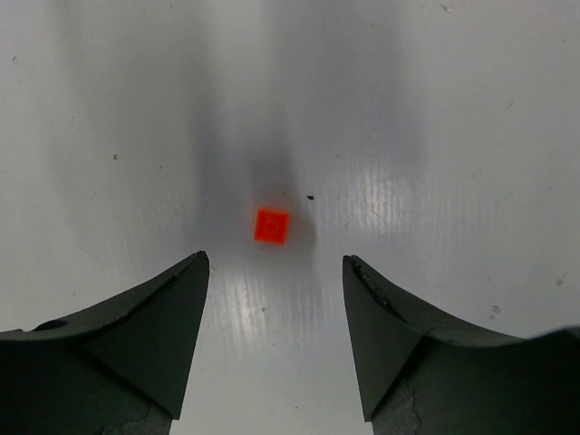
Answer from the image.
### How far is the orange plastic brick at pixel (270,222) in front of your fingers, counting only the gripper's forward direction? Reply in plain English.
Projected onto the approach axis, the distance from the fingertips to the orange plastic brick at pixel (270,222) comes to 33 mm.

